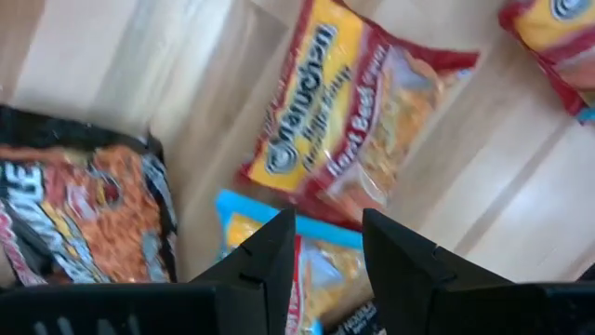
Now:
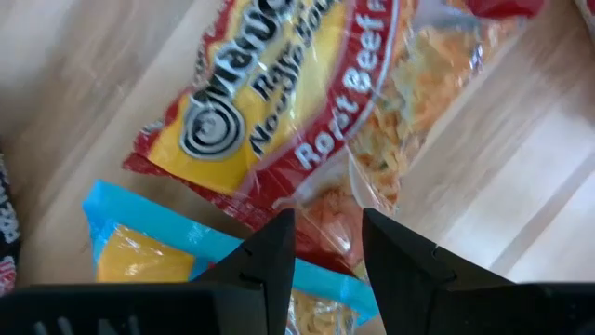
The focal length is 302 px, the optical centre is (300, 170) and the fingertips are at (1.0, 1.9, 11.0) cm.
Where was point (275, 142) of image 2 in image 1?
[316, 163]
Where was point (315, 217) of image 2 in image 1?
[341, 201]
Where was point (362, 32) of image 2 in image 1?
[360, 95]
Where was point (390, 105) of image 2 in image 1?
[380, 136]
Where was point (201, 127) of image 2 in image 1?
[275, 158]
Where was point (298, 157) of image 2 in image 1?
[329, 170]
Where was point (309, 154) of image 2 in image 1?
[335, 168]
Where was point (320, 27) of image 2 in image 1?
[336, 96]
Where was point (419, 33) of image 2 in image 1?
[395, 93]
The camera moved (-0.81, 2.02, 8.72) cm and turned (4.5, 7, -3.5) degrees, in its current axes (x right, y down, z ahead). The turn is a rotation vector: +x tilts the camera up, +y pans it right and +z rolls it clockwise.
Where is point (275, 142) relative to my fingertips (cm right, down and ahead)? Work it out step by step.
In image 1: (316, 163)
Lens distortion: small
With the camera's turn undone = (316, 163) rotated by (-4.5, -7, 3.5) degrees = (279, 187)
Parallax in y = 187 - 142 = 45 px
Pixels from centre = 187 - 170 = 17 px
Depth = (focal length * move down - pixels from centre * move ahead) / parallax = (302 * 2.02 - 17 * 8.72) / 45 = (610.04 - 148.24) / 45 = 461.8 / 45 = 10.3 cm
Right of the camera = (x - centre x) * depth / focal length = (275 - 300) * 10.3 / 302 = -0.9 cm
Down from the camera = (y - centre y) * depth / focal length = (142 - 170) * 10.3 / 302 = -1.0 cm
Offset = (right, down, depth) - fingertips = (-0.9, -1.0, 10.3) - (1.0, 1.9, 11.0) = (-1.9, -2.9, -0.7) cm
Between the fingers? no
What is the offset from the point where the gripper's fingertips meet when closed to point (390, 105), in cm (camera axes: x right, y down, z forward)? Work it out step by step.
In image 1: (380, 136)
Lens distortion: small
With the camera's turn undone = (380, 136) rotated by (-4.5, -7, 3.5) degrees = (342, 164)
Parallax in y = 164 - 105 = 59 px
Pixels from centre = 164 - 170 = -6 px
Depth = (focal length * move down - pixels from centre * move ahead) / parallax = (302 * 2.02 - (-6) * 8.72) / 59 = (610.04 - (-52.32)) / 59 = 662.36 / 59 = 11.2 cm
Right of the camera = (x - centre x) * depth / focal length = (390 - 300) * 11.2 / 302 = 3.3 cm
Down from the camera = (y - centre y) * depth / focal length = (105 - 170) * 11.2 / 302 = -2.4 cm
Offset = (right, down, depth) - fingertips = (3.3, -2.4, 11.2) - (1.0, 1.9, 11.0) = (2.3, -4.3, 0.2) cm
Between the fingers? no
